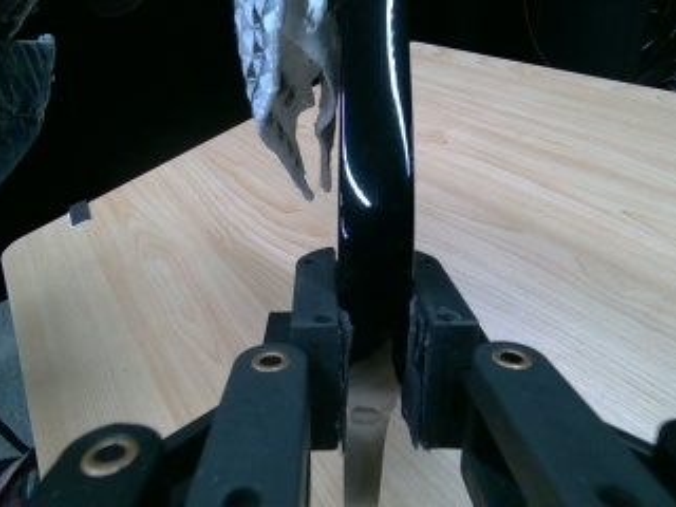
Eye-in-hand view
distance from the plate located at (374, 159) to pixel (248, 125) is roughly 531 millimetres
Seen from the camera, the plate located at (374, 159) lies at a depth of 81 millimetres.
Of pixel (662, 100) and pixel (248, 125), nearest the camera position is pixel (662, 100).
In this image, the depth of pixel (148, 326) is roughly 349 millimetres.
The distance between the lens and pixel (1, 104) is 221 millimetres.
